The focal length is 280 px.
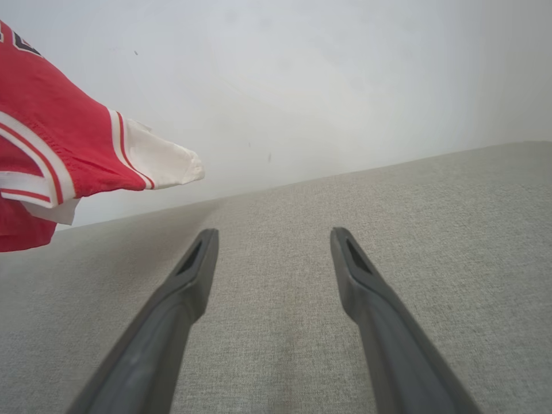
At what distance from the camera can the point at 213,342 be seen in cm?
20.2

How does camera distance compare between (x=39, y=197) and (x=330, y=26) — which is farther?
(x=330, y=26)

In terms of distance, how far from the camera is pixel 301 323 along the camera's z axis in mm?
198

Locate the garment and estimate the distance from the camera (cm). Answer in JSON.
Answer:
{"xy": [2, 86], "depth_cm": 19.6}

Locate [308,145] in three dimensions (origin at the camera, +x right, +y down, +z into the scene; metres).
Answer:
(0.061, -0.114, 0.528)

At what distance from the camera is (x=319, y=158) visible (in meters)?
0.538

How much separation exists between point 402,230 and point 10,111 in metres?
0.323

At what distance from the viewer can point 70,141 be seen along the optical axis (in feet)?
0.735

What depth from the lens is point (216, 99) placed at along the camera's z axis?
505 mm

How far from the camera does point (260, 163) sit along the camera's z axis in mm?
555

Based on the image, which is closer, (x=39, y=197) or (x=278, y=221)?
(x=39, y=197)

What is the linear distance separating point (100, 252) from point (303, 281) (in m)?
0.279

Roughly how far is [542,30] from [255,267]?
1.806ft

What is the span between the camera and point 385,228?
0.260 metres

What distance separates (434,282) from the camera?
0.649ft

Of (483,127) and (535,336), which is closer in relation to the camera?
(535,336)

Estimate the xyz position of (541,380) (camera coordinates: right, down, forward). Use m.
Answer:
(0.133, 0.087, 0.131)

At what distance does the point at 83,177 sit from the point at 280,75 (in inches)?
14.19
